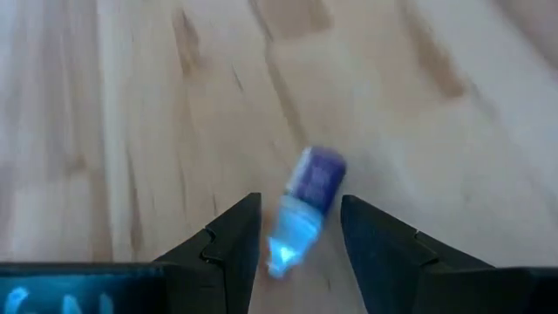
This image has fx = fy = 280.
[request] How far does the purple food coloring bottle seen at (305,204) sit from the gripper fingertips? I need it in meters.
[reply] It's 0.004 m.
